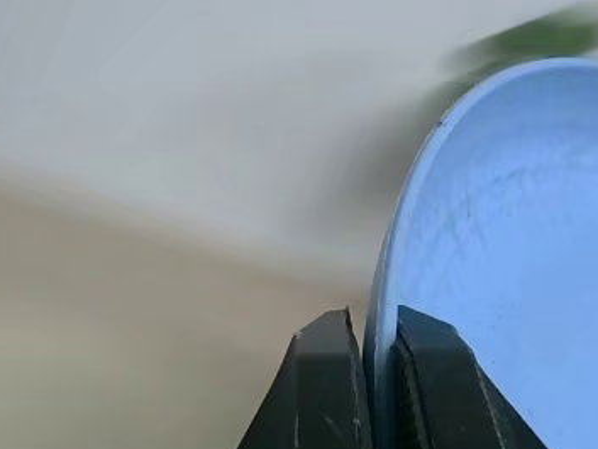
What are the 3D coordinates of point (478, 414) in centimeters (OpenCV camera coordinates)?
(1.9, 2.0, 6.9)

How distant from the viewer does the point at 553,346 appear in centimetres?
13.8

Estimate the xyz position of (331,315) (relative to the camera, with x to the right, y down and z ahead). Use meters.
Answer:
(0.004, 0.012, 0.089)

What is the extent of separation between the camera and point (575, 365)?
0.138 meters

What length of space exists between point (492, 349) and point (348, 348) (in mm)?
59

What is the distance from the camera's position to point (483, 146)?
5.78 inches

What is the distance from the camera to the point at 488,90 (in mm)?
147

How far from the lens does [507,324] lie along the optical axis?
13.4 cm

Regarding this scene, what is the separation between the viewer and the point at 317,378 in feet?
0.243

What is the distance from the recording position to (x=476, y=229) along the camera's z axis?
0.462 ft

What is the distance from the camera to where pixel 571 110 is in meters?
0.163

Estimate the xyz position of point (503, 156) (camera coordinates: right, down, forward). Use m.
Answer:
(0.046, -0.015, 0.151)

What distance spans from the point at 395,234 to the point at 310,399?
0.131ft

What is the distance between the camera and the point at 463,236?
0.138 meters
